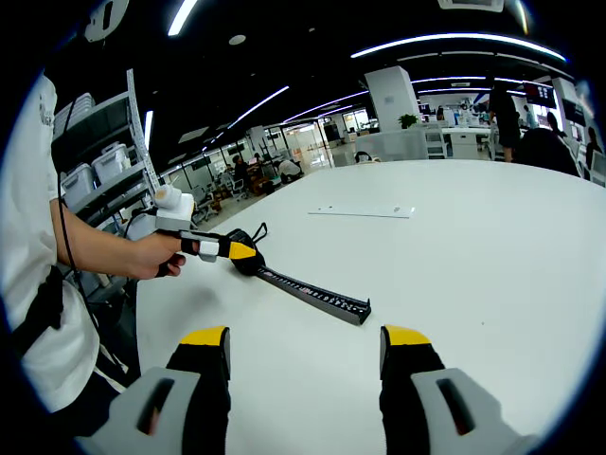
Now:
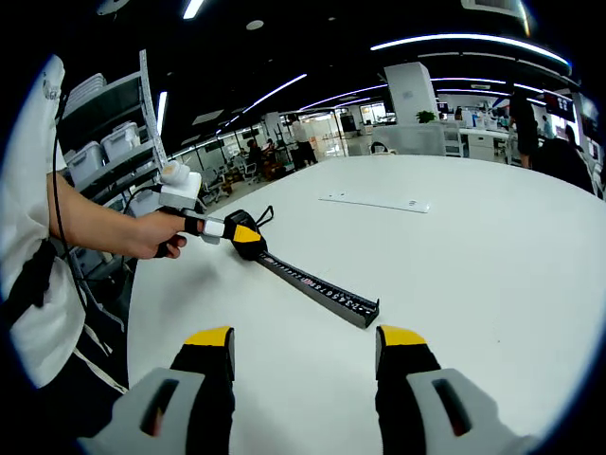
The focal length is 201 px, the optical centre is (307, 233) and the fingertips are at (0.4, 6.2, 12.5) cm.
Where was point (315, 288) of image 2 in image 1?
[313, 295]
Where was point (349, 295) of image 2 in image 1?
[344, 298]
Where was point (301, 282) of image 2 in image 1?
[300, 291]
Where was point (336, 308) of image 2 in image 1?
[333, 311]
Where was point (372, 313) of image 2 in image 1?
[364, 311]
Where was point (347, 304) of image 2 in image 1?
[343, 306]
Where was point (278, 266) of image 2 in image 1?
[277, 279]
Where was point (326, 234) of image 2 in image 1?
[318, 246]
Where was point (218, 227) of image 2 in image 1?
[212, 246]
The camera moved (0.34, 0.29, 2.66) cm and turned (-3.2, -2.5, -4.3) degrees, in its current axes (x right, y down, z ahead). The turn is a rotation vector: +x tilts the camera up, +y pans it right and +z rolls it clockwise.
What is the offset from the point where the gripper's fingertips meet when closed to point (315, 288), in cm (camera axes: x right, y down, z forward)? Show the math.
Match in image 1: (313, 295)
Lens distortion: small
With the camera's turn undone = (313, 295) rotated by (3.2, 2.5, 4.3) degrees = (317, 284)
Parallax in y = 284 - 288 = -4 px, too small to triangulate
Depth by eye ~ 24.1 cm
Right of the camera ~ 1.1 cm
Down from the camera ~ 6.7 cm
Offset = (right, down, depth) - fingertips = (1.1, 6.7, 24.1) - (0.4, 6.2, 12.5) = (0.7, 0.5, 11.6) cm
Between the fingers? no
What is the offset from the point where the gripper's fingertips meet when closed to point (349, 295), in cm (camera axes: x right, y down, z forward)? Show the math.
Match in image 1: (344, 298)
Lens distortion: small
With the camera's turn undone = (344, 298) rotated by (3.2, 2.5, 4.3) degrees = (348, 289)
Parallax in y = 289 - 295 = -6 px, too small to triangulate
Depth by eye ~ 21.2 cm
Right of the camera ~ 4.7 cm
Down from the camera ~ 6.8 cm
Offset = (right, down, depth) - fingertips = (4.7, 6.8, 21.2) - (0.4, 6.2, 12.5) = (4.3, 0.6, 8.7) cm
Between the fingers? no
